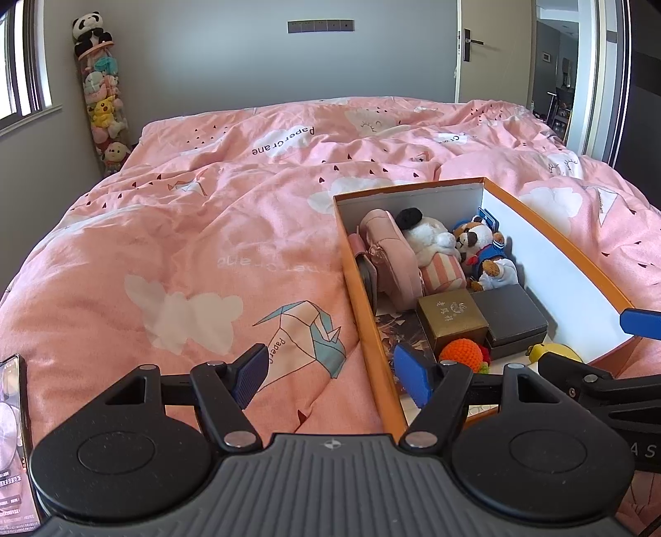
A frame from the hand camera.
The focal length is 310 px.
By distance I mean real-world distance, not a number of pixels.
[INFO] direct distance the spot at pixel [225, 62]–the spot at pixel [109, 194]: 160 centimetres
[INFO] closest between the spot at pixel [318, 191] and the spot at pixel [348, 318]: The spot at pixel [348, 318]
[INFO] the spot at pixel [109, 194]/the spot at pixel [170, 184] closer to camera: The spot at pixel [109, 194]
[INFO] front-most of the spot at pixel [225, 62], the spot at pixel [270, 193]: The spot at pixel [270, 193]
